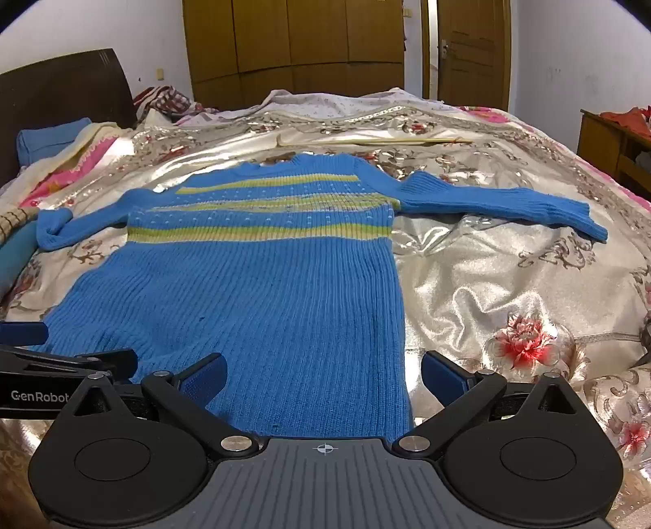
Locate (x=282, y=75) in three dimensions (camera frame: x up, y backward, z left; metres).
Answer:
(1.558, -1.896, 0.332)

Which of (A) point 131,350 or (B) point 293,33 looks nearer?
(A) point 131,350

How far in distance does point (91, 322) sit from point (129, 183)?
0.41 meters

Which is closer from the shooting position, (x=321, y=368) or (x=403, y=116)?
(x=321, y=368)

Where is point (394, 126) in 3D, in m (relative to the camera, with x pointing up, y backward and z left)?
(0.403, -0.706, -0.177)

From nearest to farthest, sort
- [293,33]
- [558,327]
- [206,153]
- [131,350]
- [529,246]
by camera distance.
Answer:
[131,350]
[558,327]
[529,246]
[206,153]
[293,33]

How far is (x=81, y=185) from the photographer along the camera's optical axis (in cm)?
58.8

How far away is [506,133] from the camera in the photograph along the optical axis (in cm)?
73.6

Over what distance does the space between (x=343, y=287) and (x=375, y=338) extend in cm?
6.2

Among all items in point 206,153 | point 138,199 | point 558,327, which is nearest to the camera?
point 558,327

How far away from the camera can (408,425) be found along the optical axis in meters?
0.15

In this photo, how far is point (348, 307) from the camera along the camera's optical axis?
230 millimetres

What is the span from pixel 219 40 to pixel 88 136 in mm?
1743

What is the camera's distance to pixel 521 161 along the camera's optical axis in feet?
1.65

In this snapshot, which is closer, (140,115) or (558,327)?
(558,327)

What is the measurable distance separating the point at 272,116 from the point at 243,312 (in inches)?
30.88

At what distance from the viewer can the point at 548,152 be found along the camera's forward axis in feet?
2.11

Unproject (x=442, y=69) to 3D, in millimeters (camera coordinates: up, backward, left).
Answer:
(1896, -2084, -1041)

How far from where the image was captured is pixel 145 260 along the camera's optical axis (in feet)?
0.99

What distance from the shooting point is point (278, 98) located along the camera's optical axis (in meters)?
1.04

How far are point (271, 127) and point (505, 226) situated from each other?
0.65 m

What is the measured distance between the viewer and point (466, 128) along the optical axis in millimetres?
688

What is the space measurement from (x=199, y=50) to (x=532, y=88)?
9.565 feet
